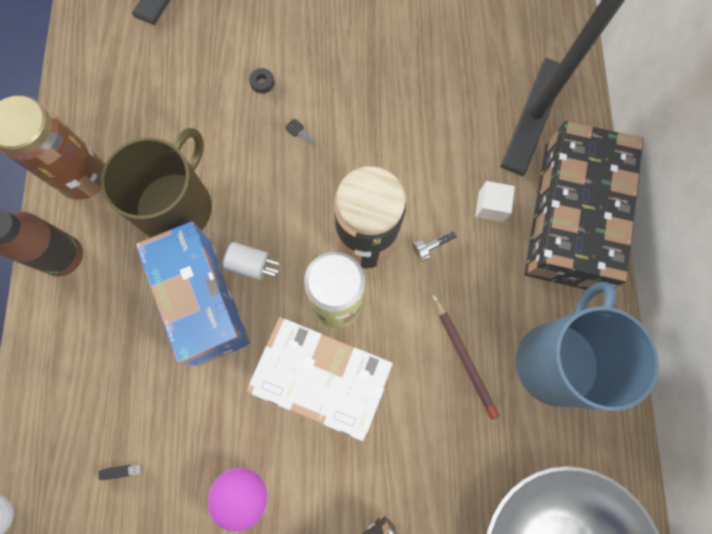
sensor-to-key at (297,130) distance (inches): 25
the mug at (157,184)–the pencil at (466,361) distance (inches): 16
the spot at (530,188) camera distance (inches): 24
